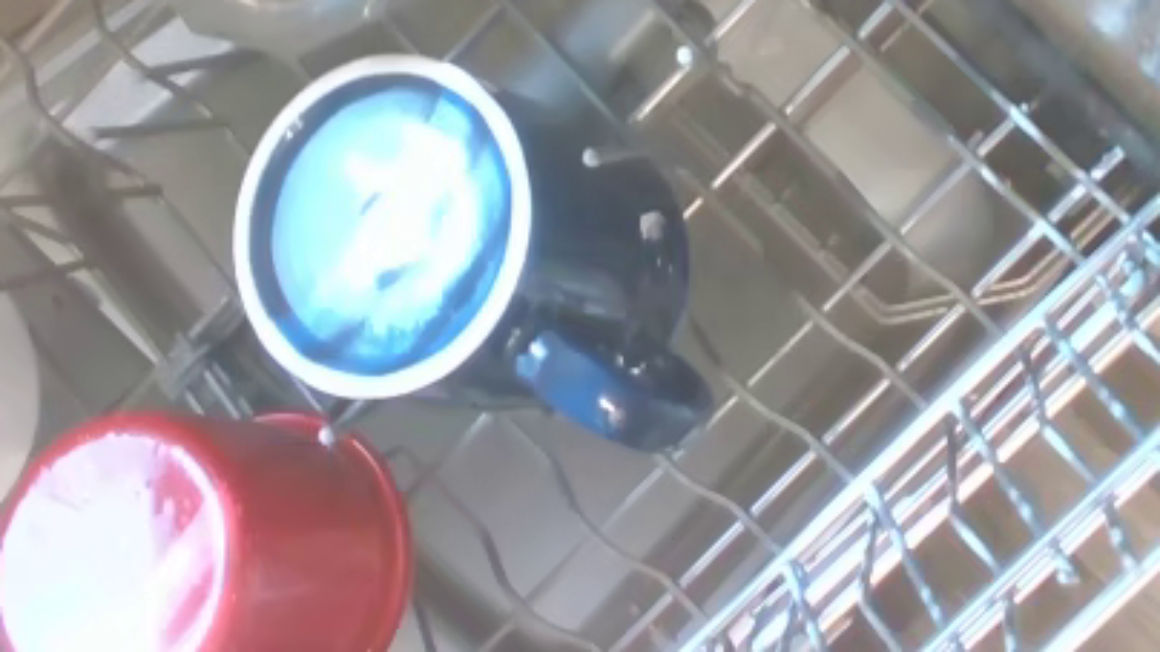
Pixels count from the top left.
### How wide does the hand have to open to take the blue mug near (437, 236)?
0.075 m

### Can you measure the blue mug near (437, 236) to the red mug near (196, 567)?
0.105 m

### If I'm looking through this camera, how far away is the blue mug near (437, 236)?
0.428 m

### How long is the blue mug near (437, 236) in reality?
0.122 m

### How far does the red mug near (196, 567) lie from the point of view of this shot?
0.439 m

